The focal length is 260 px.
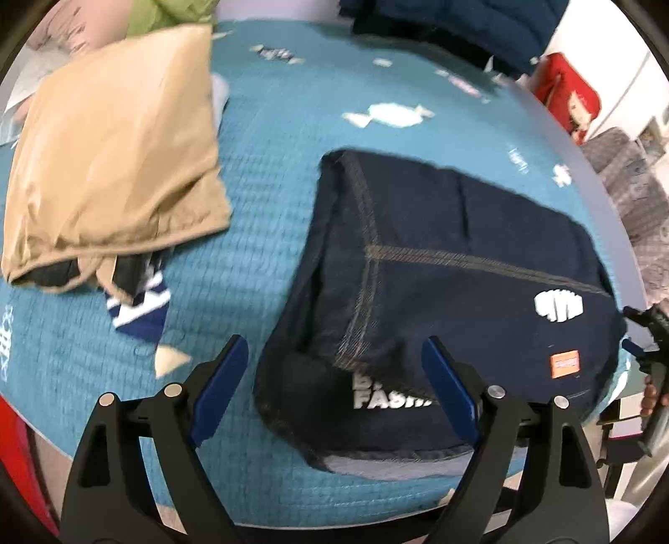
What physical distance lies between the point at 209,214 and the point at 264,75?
383 mm

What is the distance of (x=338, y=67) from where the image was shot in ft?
1.48

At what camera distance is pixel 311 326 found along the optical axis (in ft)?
0.63

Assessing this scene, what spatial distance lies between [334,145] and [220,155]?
150 mm

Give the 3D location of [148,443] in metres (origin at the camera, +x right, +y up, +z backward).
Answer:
(-0.159, -0.147, -0.135)

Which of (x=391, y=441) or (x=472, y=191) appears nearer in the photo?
(x=391, y=441)

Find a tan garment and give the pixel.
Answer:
(113,151)

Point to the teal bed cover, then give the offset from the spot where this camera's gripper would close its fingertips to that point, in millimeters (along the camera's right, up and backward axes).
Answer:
(268, 126), offset (-94, 238, -183)

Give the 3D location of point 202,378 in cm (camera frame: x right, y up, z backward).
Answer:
(-4.5, -3.7, -7.3)

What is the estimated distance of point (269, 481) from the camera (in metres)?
0.15

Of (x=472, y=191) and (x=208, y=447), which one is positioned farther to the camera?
(x=472, y=191)

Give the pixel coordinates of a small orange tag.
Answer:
(565,360)

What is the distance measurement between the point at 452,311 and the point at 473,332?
0.084ft

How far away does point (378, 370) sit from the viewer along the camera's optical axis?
0.524 ft

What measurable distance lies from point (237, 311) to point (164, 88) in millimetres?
221

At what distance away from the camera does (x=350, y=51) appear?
0.53 meters

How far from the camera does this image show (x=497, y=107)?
22.44 inches

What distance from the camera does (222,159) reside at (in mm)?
274

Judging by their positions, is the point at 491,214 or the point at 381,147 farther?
the point at 381,147

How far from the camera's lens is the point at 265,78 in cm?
38.2
